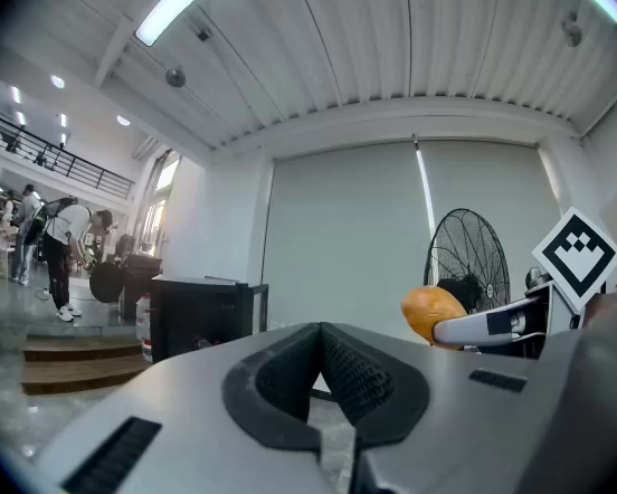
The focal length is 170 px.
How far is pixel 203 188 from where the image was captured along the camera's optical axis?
8.179 feet

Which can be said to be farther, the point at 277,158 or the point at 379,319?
the point at 277,158

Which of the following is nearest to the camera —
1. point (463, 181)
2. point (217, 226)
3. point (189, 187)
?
point (463, 181)

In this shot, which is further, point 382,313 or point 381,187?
point 381,187

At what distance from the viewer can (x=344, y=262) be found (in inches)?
67.11

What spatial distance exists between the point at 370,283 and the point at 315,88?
2193 mm

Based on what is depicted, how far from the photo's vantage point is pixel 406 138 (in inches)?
61.99

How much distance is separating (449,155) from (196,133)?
11.498 feet

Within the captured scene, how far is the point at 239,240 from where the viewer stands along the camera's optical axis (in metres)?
1.94

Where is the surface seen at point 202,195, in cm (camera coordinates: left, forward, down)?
(173.0, 246.5, -83.4)

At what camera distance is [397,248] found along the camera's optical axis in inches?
60.15

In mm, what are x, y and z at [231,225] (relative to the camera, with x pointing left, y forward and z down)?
(972, 2047, -272)

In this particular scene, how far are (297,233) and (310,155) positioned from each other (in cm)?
108.2

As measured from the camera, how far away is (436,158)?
146.4 cm

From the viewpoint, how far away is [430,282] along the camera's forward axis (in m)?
1.39

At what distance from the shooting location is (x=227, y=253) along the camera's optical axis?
1990 mm

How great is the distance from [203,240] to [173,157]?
4499mm

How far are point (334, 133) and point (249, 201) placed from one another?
135.3cm

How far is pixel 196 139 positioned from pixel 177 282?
8.957ft

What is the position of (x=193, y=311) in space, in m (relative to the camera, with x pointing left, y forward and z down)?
(0.641, 0.825, 0.360)

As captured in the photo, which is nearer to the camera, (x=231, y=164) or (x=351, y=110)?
(x=351, y=110)

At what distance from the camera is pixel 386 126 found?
5.228ft

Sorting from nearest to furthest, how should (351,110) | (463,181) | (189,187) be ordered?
(463,181) < (351,110) < (189,187)
